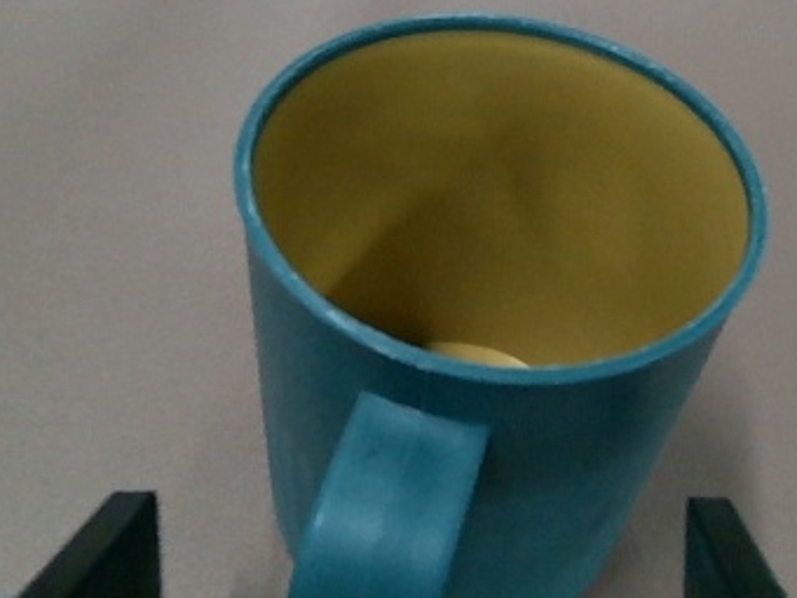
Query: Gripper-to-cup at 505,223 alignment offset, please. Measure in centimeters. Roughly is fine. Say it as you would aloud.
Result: one centimetre right, then five centimetres up
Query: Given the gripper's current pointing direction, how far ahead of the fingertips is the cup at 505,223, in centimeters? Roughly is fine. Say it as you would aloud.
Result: three centimetres
